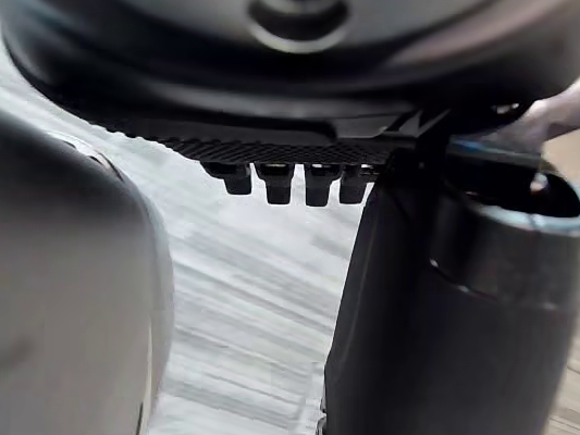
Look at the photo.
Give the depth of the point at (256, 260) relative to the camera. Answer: 63.2 centimetres
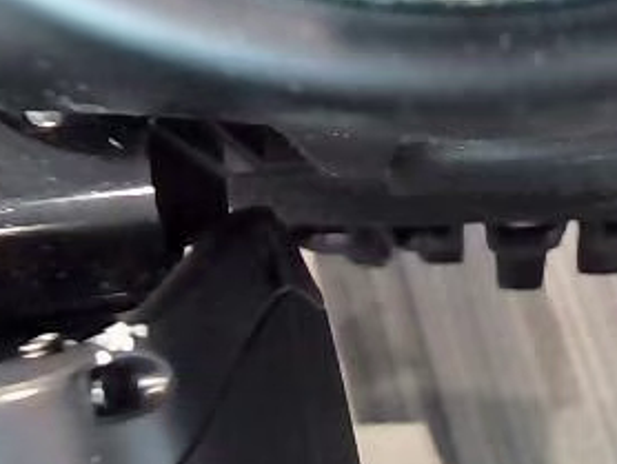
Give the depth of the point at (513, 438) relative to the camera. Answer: 56.9 centimetres
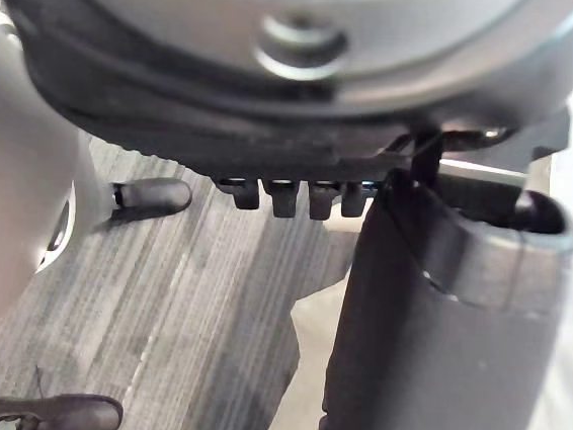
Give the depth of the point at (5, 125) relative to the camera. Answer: 19.6 centimetres
